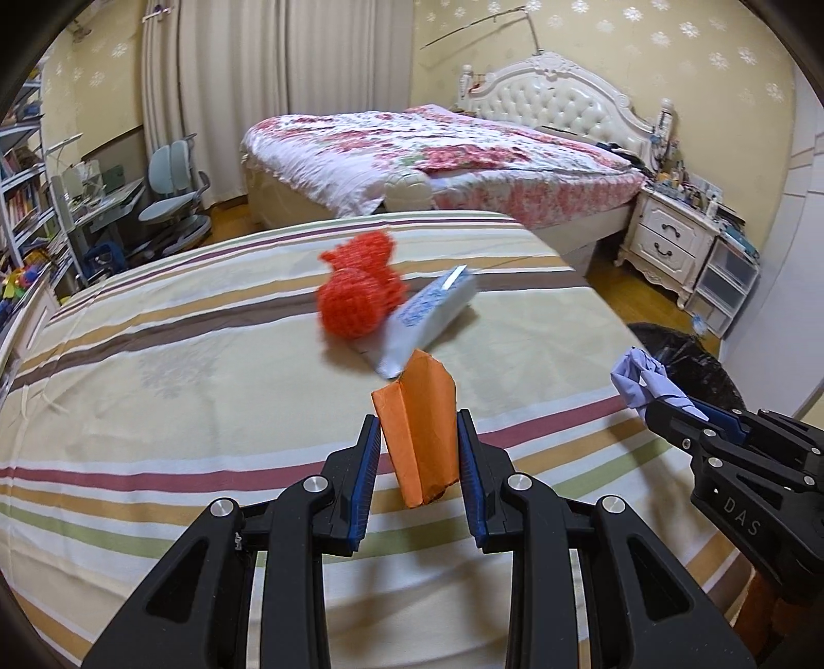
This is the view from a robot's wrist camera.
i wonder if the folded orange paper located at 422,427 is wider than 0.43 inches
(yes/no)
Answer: Yes
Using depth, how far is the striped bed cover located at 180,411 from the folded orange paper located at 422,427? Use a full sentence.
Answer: The vector from the striped bed cover located at 180,411 to the folded orange paper located at 422,427 has a length of 6.5 inches.
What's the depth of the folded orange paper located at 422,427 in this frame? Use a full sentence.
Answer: In camera coordinates, the folded orange paper located at 422,427 has a depth of 4.2 inches.
